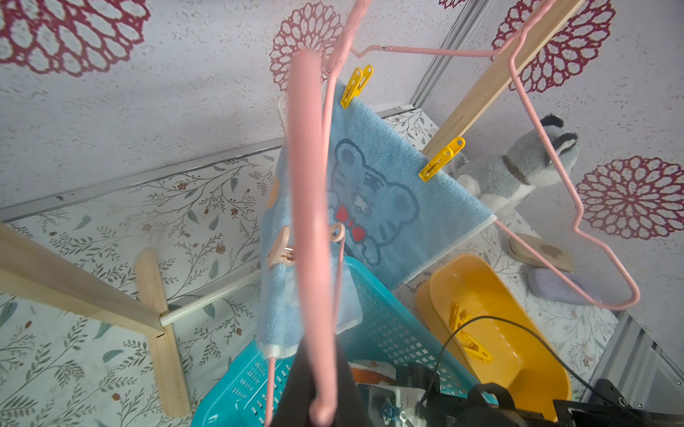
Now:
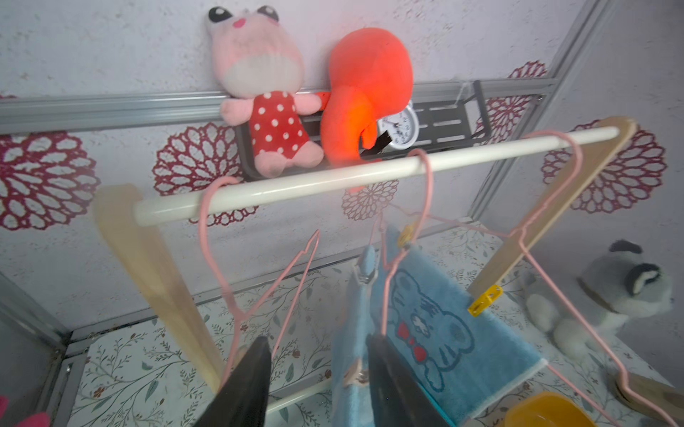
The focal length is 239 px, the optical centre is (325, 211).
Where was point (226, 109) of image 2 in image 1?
out of view
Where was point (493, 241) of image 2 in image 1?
[431, 129]
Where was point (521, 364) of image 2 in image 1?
[467, 224]
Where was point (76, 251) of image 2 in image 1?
out of view
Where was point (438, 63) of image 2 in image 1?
out of view
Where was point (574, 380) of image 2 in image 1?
[480, 244]
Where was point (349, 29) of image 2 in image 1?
out of view
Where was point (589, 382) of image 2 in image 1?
[490, 244]
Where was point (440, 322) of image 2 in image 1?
[383, 197]
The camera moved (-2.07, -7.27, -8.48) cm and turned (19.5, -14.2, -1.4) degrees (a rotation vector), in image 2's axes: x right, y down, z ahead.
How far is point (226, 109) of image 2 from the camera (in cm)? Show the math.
Same point in image 1: out of view, so can't triangulate
Depth ≈ 27.9 cm
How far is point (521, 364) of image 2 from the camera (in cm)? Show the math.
Same point in image 1: (467, 224)
Lens distortion: small, but non-square pixels can throw off triangulation
Depth ≈ 28.2 cm
